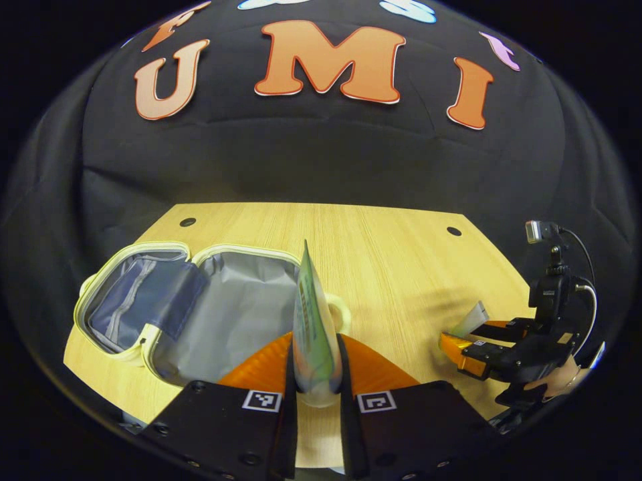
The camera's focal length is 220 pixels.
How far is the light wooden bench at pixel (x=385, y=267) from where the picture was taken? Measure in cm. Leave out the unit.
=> 47.5
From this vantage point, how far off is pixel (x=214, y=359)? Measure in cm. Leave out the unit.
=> 25.3
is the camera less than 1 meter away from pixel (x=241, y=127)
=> Yes
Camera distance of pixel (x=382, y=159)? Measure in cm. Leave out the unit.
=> 59.9
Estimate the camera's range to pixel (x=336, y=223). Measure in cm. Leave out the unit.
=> 63.4
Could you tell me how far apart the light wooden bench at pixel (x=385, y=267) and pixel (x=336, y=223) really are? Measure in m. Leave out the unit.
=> 0.229
